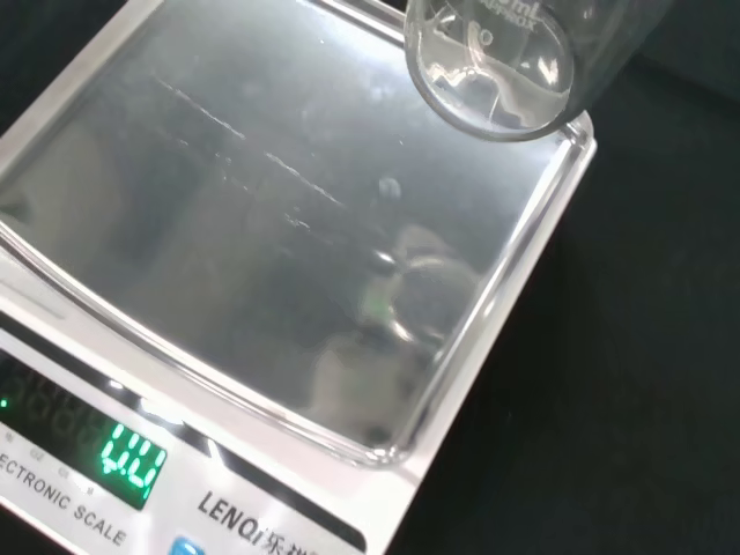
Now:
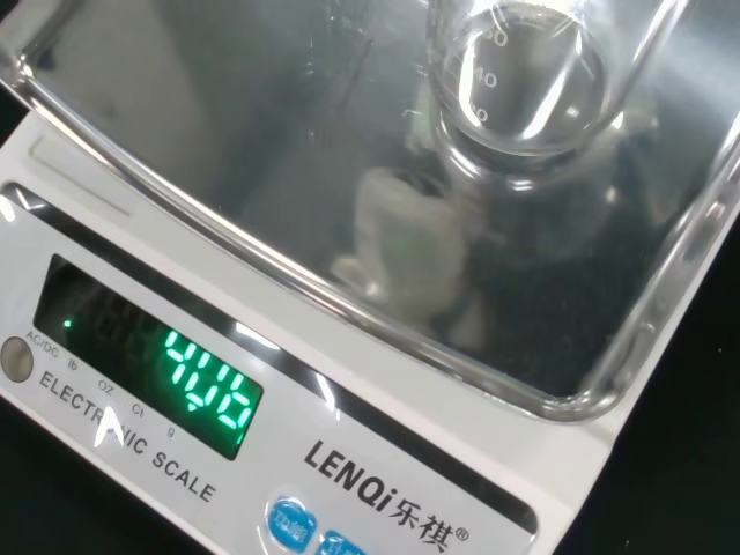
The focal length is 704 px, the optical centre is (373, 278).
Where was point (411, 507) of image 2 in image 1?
[277, 539]
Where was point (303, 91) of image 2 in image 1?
[202, 229]
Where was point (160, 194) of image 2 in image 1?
[89, 306]
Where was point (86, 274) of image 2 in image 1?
[22, 363]
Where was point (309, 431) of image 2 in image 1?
[202, 485]
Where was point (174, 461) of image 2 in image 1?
[92, 513]
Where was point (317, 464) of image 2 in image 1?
[207, 510]
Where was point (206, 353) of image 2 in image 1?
[120, 426]
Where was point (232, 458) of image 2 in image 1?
[141, 509]
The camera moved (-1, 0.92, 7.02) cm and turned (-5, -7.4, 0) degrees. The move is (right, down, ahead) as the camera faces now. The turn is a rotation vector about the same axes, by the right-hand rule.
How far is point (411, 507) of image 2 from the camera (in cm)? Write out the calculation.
Same point in image 1: (277, 539)
Lens distortion: small
Without the rotation = (277, 539) rotated by (5, 7.4, 0) degrees = (370, 469)
Parallax in x = 370 - 411 = -41 px
Pixels from centre = 370 - 373 = -3 px
Depth = (focal length * move right - pixels from centre * move ahead) / parallax = (704 * (-1) - (-3) * 7.02) / (-41) = (-704 - (-21.06)) / (-41) = -682.94 / (-41) = 16.7 cm
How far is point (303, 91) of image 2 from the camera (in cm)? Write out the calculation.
Same point in image 1: (202, 229)
Lens distortion: small
Without the rotation = (202, 229) rotated by (5, 7.4, 0) degrees = (295, 168)
Parallax in y = 168 - 91 = 77 px
Pixels from centre = 168 - 278 = -110 px
Depth = (focal length * move down - pixels from centre * move ahead) / parallax = (704 * 0.92 - (-110) * 7.02) / 77 = (647.68 - (-772.2)) / 77 = 1419.88 / 77 = 18.4 cm
